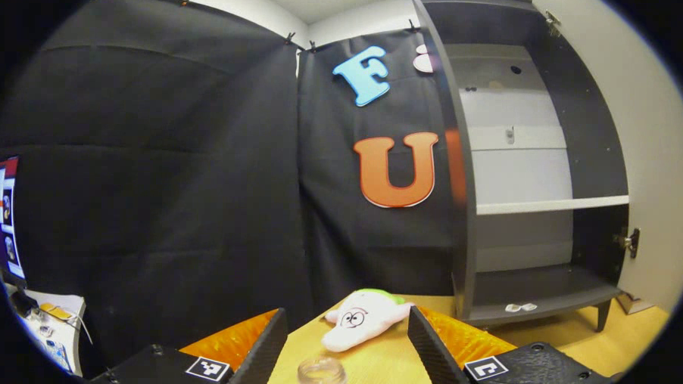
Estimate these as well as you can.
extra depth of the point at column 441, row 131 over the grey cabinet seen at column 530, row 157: 0.287 metres
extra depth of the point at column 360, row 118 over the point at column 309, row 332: 0.420 metres
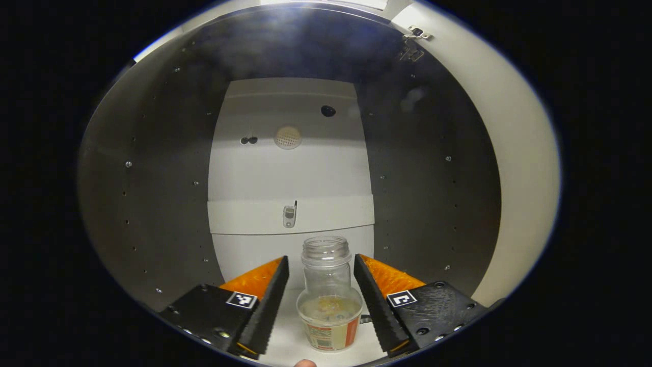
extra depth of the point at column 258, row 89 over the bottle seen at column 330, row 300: 0.214 metres
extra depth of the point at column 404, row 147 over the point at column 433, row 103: 0.079 metres
